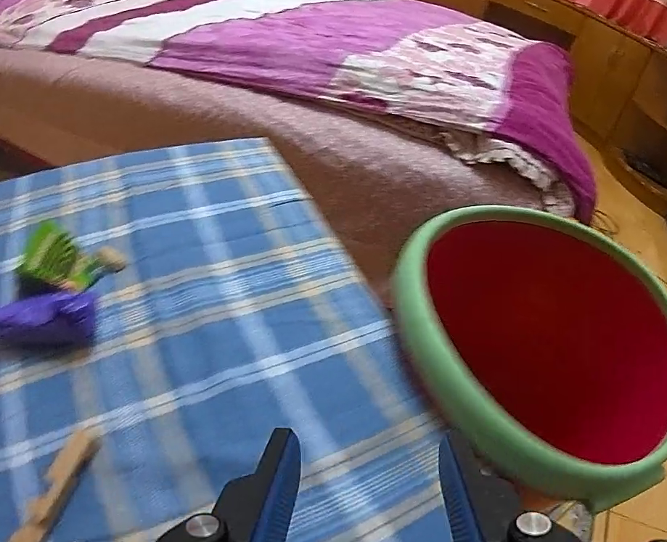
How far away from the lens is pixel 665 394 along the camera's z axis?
0.262 meters

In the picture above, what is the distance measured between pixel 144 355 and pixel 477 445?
0.188 m

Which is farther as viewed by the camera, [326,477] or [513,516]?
[326,477]

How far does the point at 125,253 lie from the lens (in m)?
0.288

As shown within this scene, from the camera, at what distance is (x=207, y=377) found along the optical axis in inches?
9.02

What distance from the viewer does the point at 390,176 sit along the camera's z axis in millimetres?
681

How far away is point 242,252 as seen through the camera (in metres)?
0.308

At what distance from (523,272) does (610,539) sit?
74.2 cm

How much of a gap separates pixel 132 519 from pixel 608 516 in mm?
968

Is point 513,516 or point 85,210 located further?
point 85,210

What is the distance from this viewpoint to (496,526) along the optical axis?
0.228ft

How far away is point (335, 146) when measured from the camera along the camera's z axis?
0.706m

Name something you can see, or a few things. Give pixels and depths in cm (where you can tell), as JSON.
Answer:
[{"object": "wooden clip", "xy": [51, 497], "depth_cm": 15.4}, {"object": "purple wrapper", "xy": [47, 319], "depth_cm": 21.1}, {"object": "bed", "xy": [308, 36]}, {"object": "green packet", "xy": [54, 261], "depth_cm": 26.2}, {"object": "tabletop", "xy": [207, 312], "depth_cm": 26.2}]

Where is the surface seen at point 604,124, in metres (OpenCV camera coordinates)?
(1.620, -0.959, 2.276)

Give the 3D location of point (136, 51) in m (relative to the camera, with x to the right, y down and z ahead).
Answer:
(-0.457, -0.515, 0.868)

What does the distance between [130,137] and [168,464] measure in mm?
844

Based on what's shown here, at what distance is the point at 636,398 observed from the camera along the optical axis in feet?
0.982

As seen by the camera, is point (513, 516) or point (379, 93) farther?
point (379, 93)
